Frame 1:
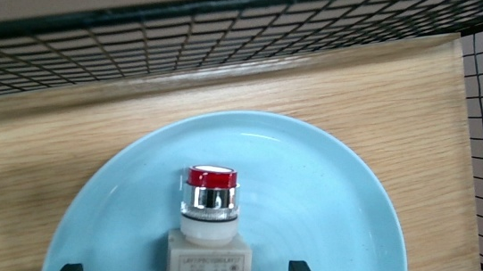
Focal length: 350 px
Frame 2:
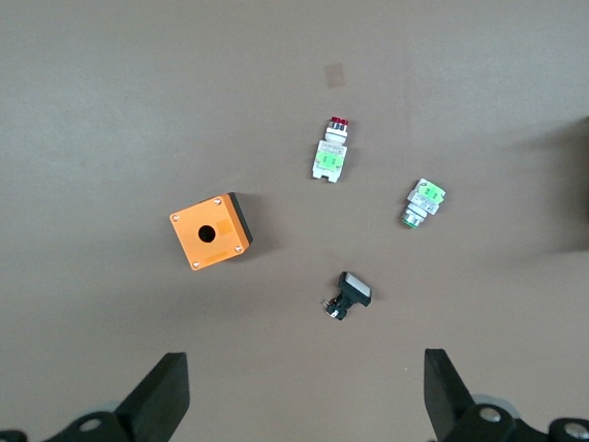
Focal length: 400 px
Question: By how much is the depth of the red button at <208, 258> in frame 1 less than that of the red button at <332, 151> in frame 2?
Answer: 364 millimetres

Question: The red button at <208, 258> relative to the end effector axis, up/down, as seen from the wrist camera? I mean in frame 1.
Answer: 9 millimetres up

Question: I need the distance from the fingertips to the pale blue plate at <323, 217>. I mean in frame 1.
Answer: 83 millimetres

